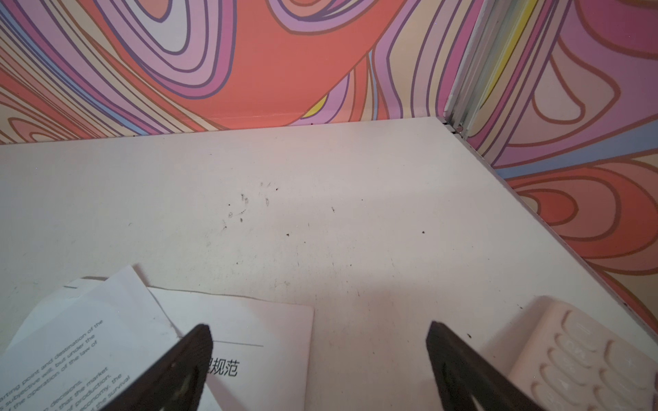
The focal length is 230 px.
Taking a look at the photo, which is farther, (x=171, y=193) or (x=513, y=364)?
(x=171, y=193)

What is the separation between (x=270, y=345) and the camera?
0.526 ft

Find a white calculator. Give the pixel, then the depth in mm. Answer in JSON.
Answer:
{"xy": [588, 355], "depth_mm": 138}

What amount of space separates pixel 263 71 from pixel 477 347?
1.296 ft

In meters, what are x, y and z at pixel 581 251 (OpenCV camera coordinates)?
(0.292, 0.047, 0.253)

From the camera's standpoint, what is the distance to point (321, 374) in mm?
149

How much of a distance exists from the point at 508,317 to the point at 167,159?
15.82 inches

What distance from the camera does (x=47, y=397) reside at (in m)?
0.143

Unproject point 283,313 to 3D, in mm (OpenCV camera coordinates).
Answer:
(-25, 77, 175)

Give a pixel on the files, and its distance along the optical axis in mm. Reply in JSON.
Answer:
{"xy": [88, 337], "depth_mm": 165}

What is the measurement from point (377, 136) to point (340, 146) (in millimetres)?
62

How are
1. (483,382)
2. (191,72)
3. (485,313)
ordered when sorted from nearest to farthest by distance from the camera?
1. (483,382)
2. (485,313)
3. (191,72)

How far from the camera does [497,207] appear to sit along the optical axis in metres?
0.244

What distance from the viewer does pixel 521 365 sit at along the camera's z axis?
0.135 meters

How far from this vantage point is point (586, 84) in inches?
9.43

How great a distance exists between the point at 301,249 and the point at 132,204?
201 mm

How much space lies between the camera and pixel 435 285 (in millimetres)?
188

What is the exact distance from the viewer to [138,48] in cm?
32.4

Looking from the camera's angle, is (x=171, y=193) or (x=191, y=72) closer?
(x=171, y=193)
